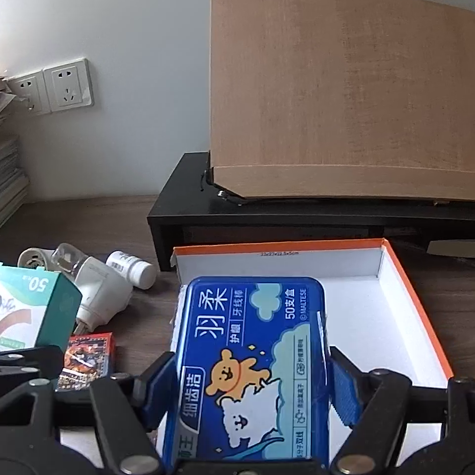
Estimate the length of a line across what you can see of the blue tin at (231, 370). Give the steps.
Real size ≈ 5.1 cm
Opposite edges: (178, 370), (328, 370)
Size in the image = 328 - 178 = 150 px
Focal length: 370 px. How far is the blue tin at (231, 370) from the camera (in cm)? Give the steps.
Distance = focal length × real size / size in the image = 370 × 5.1 / 150 = 12.6 cm
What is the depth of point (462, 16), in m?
0.35
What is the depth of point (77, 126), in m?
0.55
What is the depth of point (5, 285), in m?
0.19
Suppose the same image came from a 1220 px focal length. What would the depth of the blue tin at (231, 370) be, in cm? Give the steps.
Distance = focal length × real size / size in the image = 1220 × 5.1 / 150 = 41.5 cm
